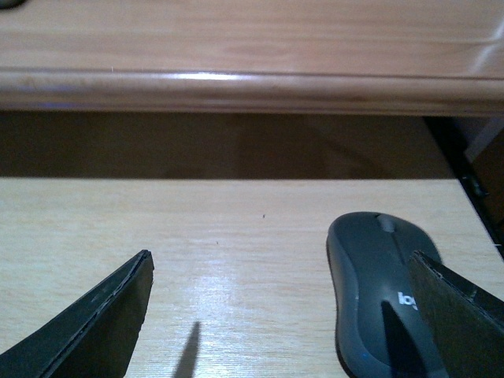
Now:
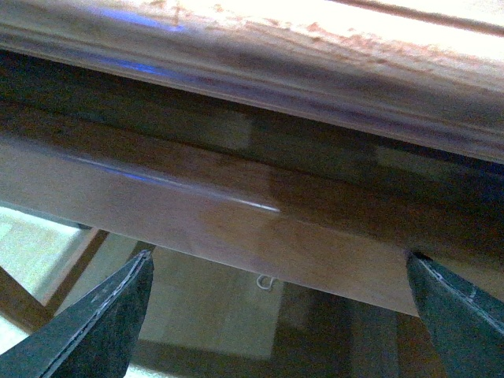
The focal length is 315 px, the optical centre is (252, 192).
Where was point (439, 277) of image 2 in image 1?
on the gripper
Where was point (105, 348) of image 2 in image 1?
on the gripper
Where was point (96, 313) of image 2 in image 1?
on the gripper
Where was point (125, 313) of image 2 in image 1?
on the gripper
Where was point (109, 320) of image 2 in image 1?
on the gripper
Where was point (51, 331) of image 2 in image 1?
on the gripper
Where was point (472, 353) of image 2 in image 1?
on the gripper
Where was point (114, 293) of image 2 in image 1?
on the gripper
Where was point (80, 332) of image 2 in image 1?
on the gripper
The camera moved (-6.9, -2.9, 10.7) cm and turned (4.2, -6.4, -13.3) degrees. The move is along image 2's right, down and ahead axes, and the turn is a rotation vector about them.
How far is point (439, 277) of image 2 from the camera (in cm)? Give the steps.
In image 1: it moves with the camera, so can't triangulate
Depth by eye ≈ 8.5 cm
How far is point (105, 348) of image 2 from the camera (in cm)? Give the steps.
In image 1: it moves with the camera, so can't triangulate
Depth by eye ≈ 7.5 cm
